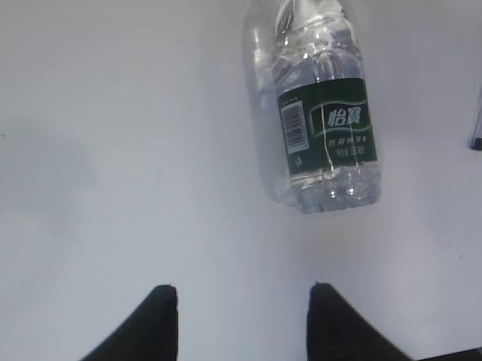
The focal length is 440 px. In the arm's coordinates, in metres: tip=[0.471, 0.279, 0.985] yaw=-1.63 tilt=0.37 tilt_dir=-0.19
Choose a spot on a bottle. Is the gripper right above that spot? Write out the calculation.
Bottle: at (317, 58)
Where the gripper would land: (225, 241)
Offset right in the image ≈ 0.056 m
Offset up in the image ≈ 0.122 m
Image right, in the arm's axes = (cos(yaw), sin(yaw)) = (cos(-1.63), sin(-1.63)) = (-0.059, -0.998)
Image up, in the arm's axes = (-sin(yaw), cos(yaw)) = (0.998, -0.059)
Move = offset right * image right + offset up * image up = 0.056 * (-0.059, -0.998) + 0.122 * (0.998, -0.059) = (0.118, -0.063) m
Target = tip + move = (0.471, 0.279) + (0.118, -0.063) = (0.589, 0.216) m
Distance to move = sqrt(0.118^2 + (-0.063)^2) = 0.134 m
Lined up (within 0.02 m)? 0.134 >= 0.02, so no
